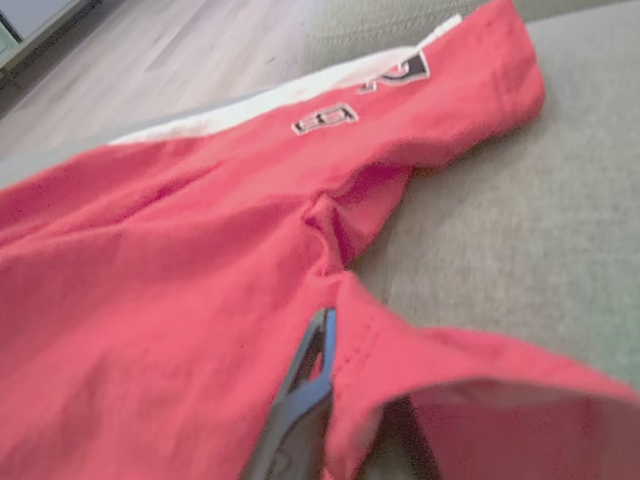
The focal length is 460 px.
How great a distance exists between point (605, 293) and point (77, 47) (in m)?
2.69

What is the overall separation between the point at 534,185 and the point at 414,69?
0.07m

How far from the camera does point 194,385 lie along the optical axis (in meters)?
0.12

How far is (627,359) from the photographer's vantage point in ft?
0.35

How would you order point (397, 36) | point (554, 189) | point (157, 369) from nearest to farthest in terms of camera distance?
point (157, 369) → point (554, 189) → point (397, 36)

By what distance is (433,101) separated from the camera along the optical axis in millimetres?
176

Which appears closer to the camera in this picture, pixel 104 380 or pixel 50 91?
pixel 104 380

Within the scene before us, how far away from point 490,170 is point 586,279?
0.06 m

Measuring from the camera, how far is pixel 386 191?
16.6 cm

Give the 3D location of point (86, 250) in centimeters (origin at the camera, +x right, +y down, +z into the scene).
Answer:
(-7.8, 0.4, 15.7)

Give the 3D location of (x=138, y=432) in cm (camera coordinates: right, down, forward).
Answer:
(-5.1, 5.4, 12.8)

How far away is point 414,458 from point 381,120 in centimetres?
14.5

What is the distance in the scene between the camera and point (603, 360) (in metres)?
0.11

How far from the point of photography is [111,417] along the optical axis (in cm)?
13.4

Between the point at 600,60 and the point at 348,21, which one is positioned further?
the point at 348,21

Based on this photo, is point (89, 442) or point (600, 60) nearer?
point (89, 442)

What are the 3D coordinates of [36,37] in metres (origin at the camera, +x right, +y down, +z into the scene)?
(-1.229, -0.877, 2.105)

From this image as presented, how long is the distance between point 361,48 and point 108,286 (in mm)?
355

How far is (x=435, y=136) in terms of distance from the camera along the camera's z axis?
0.17 metres

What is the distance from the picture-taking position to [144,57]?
1811 mm

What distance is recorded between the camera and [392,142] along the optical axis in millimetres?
162

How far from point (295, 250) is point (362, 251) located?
1.33 inches

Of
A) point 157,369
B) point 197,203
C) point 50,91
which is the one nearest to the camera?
point 157,369
